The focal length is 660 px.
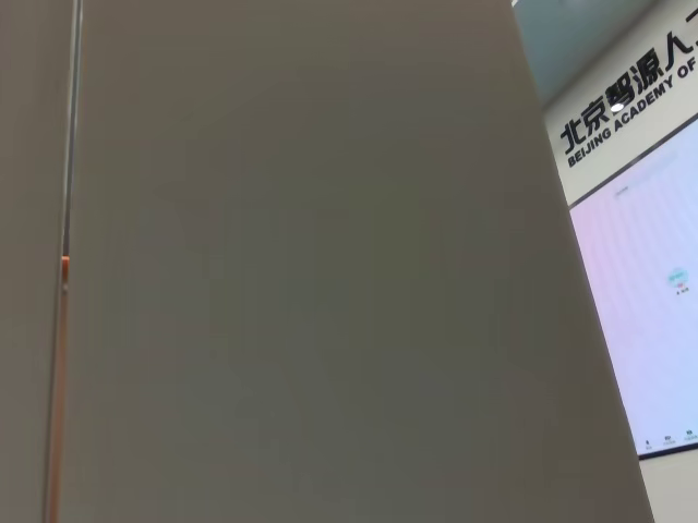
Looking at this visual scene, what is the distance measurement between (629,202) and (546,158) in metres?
5.591

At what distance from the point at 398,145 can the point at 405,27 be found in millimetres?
125

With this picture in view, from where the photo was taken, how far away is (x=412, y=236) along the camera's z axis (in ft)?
1.596

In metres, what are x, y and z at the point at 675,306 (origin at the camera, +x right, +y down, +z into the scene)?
(2.505, 0.343, 5.233)

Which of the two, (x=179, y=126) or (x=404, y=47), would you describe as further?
(x=404, y=47)

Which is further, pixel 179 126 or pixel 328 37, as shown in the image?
pixel 328 37

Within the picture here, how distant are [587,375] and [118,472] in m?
0.338

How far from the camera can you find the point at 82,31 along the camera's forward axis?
44.5 cm

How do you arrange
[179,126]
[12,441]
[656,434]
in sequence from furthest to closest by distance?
[656,434], [179,126], [12,441]

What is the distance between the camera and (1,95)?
0.404 meters

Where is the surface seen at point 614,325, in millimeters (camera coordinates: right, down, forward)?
(2155, 520, 5555)

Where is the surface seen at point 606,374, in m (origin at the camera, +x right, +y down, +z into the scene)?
(0.193, 0.086, 0.513)

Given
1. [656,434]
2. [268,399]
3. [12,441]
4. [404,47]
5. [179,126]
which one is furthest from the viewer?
[656,434]

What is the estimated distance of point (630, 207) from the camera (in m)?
5.683

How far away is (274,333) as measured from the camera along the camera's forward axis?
0.413m

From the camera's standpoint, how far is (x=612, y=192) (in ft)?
19.295

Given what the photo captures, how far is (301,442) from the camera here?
0.394 meters

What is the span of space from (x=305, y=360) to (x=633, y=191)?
584.7 centimetres

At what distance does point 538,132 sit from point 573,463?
283 millimetres

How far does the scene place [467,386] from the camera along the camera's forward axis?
0.457m

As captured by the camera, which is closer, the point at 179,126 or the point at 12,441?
the point at 12,441

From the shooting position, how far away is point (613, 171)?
5926 millimetres

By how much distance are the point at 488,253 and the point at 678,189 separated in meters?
5.506
